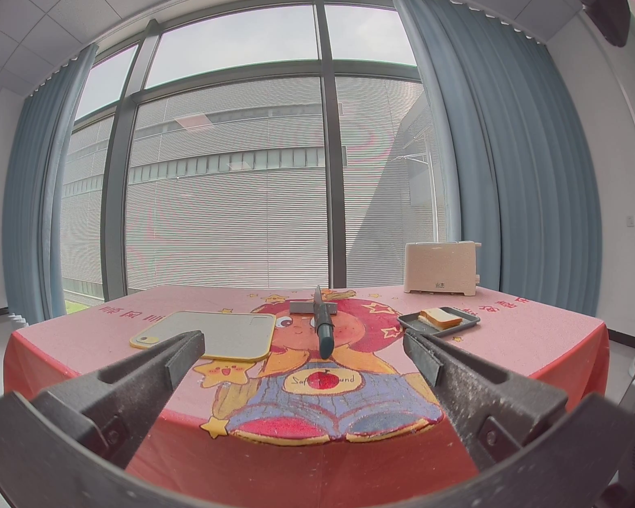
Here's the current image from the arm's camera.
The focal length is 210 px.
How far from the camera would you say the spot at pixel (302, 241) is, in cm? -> 113.9 centimeters.
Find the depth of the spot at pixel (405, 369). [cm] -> 27.4 centimeters.
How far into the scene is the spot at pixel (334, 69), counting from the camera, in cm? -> 95.4 centimeters.
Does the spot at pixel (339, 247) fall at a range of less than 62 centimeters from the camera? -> No.
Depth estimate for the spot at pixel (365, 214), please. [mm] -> 1103 millimeters.
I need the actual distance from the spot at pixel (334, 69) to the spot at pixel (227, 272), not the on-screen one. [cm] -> 134.0 centimeters.
